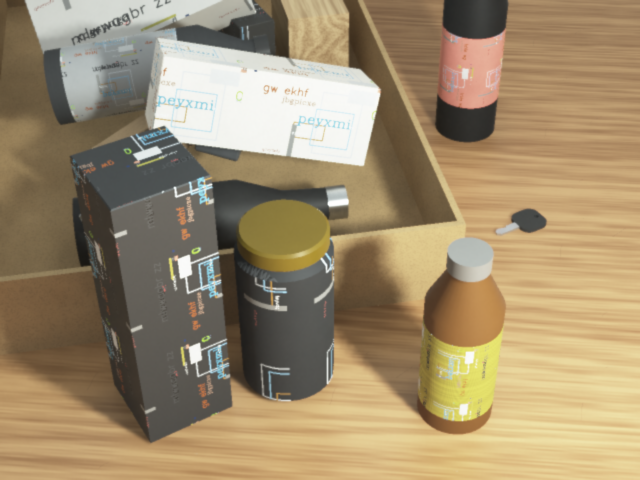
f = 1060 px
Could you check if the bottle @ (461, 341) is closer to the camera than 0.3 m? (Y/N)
N
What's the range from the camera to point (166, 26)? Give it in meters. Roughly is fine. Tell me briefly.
The image puts point (166, 26) at a depth of 1.03 m.
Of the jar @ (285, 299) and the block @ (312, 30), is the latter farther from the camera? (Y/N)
Y
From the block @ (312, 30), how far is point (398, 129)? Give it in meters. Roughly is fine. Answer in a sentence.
The 3D distance between the block @ (312, 30) and point (398, 129) comes to 0.16 m.
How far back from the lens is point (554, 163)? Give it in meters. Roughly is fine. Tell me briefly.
Point (554, 163) lies at roughly 1.02 m from the camera.
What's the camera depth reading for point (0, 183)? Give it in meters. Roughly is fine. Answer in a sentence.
As far as I can tell, point (0, 183) is 1.00 m from the camera.
